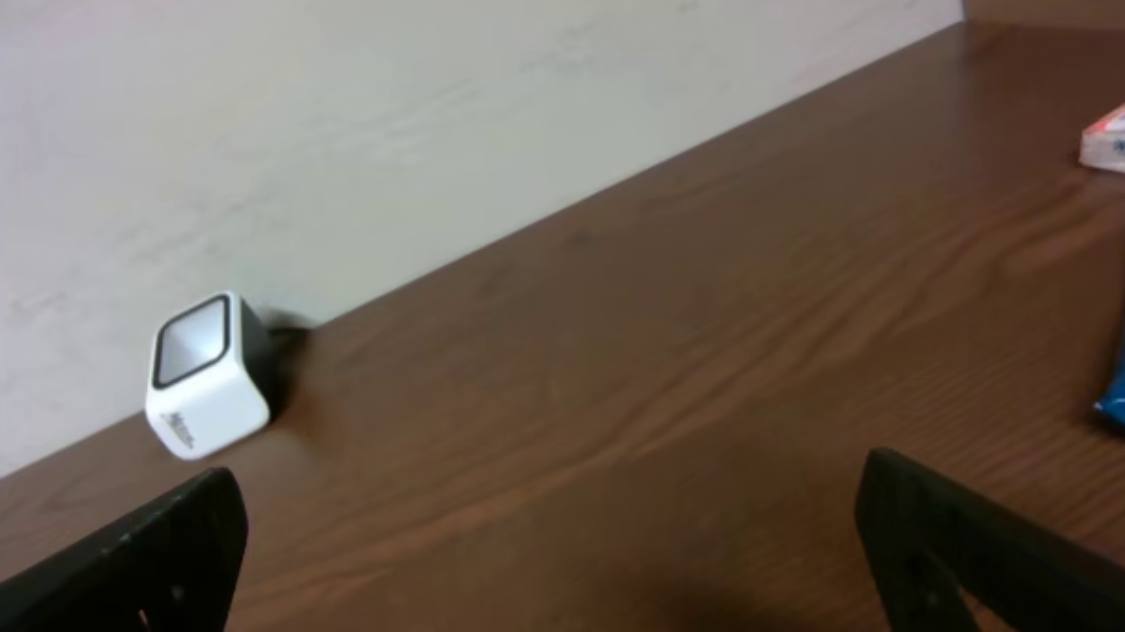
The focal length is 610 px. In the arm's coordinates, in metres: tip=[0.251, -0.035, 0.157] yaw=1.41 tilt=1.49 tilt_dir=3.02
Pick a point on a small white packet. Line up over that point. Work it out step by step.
Small white packet: pixel (1112, 141)
Going straight down, the gripper lands: below the image
Offset right in the image ≈ 0.292 m
Offset up in the image ≈ 0.279 m
Image right, in the arm's axes = (cos(yaw), sin(yaw)) = (cos(1.41), sin(1.41)) = (0.160, 0.987)
Image up, in the arm's axes = (-sin(yaw), cos(yaw)) = (-0.987, 0.160)
Move = offset right * image right + offset up * image up = 0.292 * (0.160, 0.987) + 0.279 * (-0.987, 0.160) = (-0.229, 0.333) m
Goal = tip + move = (0.251, -0.035) + (-0.229, 0.333) = (0.022, 0.298) m
Length of the move = sqrt((-0.229)^2 + 0.333^2) = 0.404 m
Lined up before moving (within 0.02 m)? 0.404 >= 0.02, so no
